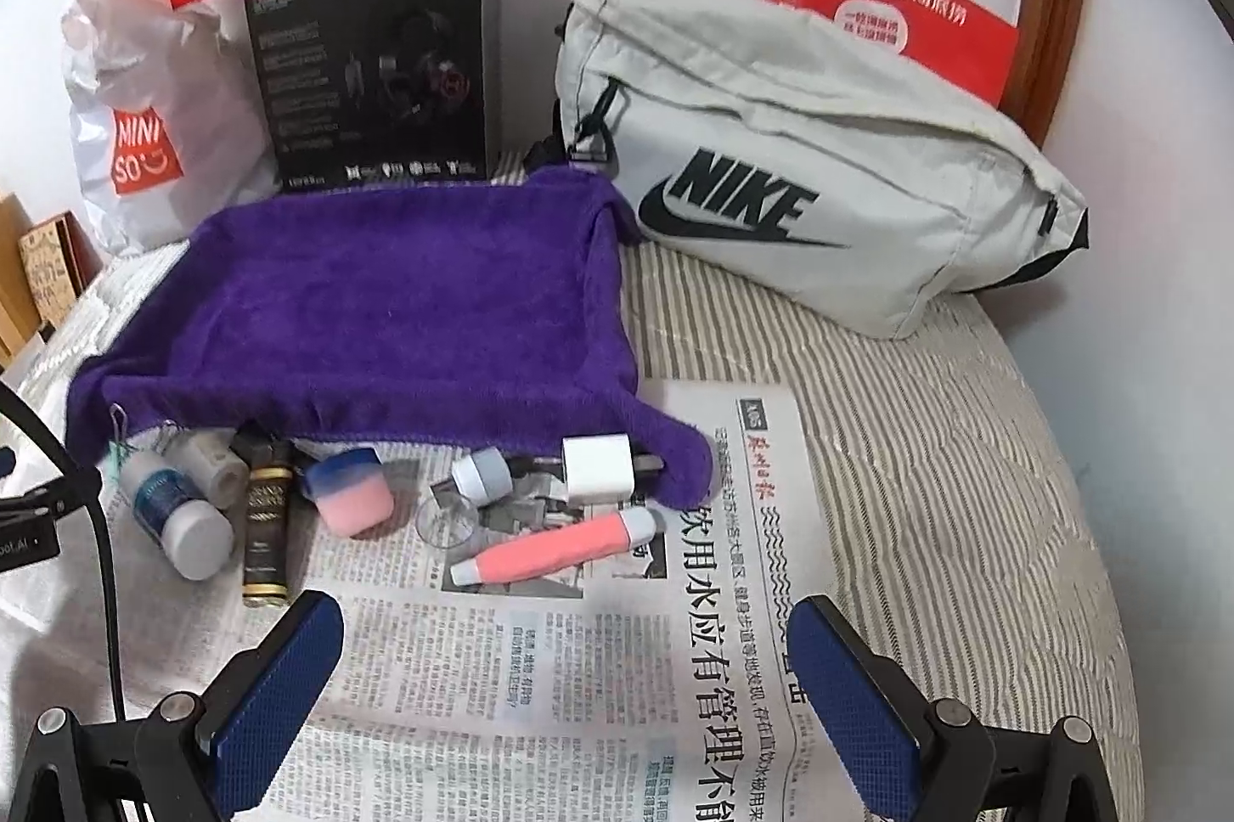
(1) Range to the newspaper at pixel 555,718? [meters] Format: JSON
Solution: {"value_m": 0.174}
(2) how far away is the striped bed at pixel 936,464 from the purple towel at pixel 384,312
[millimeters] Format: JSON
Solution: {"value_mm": 355}
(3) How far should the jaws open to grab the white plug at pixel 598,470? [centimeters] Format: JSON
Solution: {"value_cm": 2.9}
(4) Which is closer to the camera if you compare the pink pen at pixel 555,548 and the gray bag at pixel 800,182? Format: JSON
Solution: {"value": "pink pen"}
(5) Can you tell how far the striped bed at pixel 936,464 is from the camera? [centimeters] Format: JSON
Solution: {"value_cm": 25.9}
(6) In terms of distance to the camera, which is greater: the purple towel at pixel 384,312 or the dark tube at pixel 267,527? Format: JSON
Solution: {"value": "purple towel"}
